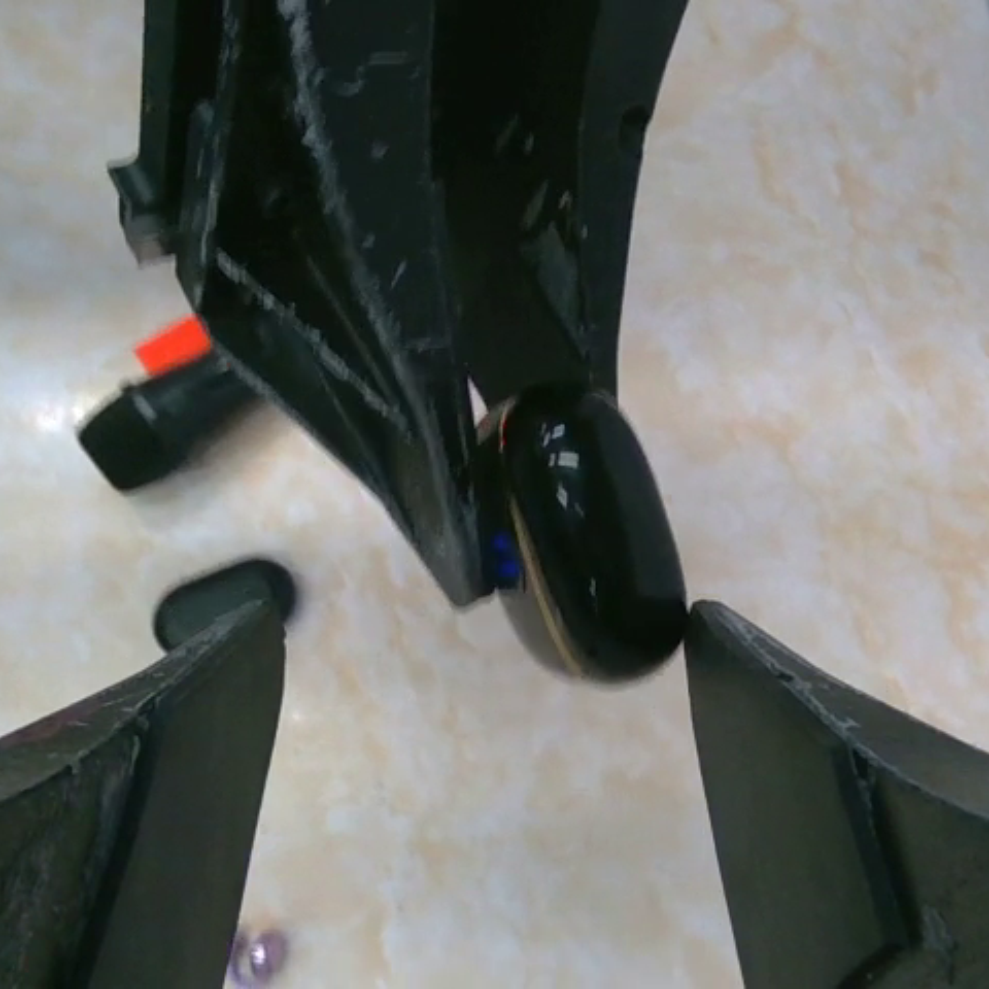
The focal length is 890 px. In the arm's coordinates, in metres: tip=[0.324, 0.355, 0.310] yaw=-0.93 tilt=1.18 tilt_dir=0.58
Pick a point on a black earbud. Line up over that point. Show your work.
Black earbud: pixel (575, 526)
Spot straight below the gripper: (401, 728)
Gap right in the picture ≈ 0.012 m
Gap up in the picture ≈ 0.013 m
Picture right, in the arm's axes = (cos(yaw), sin(yaw)) = (cos(-0.93), sin(-0.93)) = (0.598, -0.802)
Picture up, in the arm's axes = (-sin(yaw), cos(yaw)) = (0.802, 0.598)
Move = gap right · picture right + gap up · picture up = 0.012 · (0.598, -0.802) + 0.013 · (0.802, 0.598) = (0.018, -0.002) m
New position = tip + move = (0.324, 0.355) + (0.018, -0.002) = (0.342, 0.353) m
Distance to move = √(0.018² + (-0.002)²) = 0.018 m
Lined up to begin with (within 0.02 m)? 0.018 < 0.02, so yes
